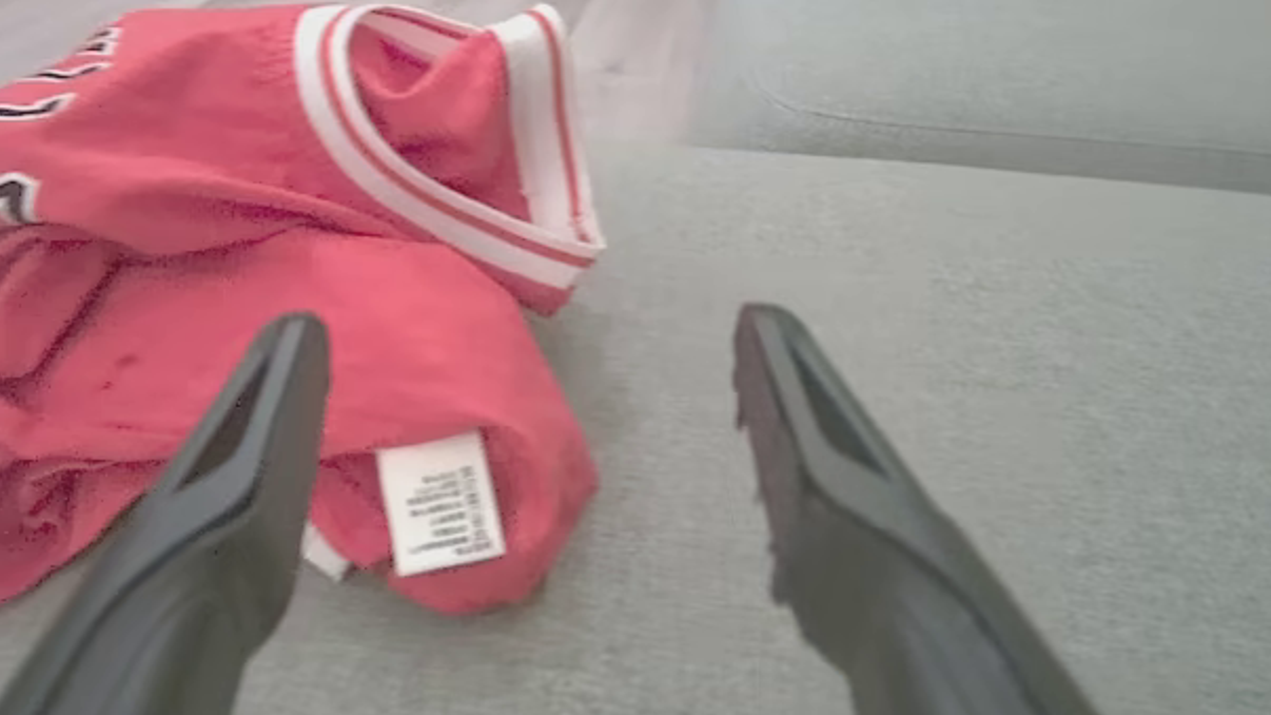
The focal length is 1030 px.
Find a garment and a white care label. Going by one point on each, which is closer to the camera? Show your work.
Garment: at (264, 161), depth: about 29.1 cm
White care label: at (443, 515), depth: about 24.5 cm
Comparison: 24.5 < 29.1
Closer to the camera: white care label
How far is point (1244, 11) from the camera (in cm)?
73.5
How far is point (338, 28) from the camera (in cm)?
30.2
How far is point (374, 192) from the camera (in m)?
0.30
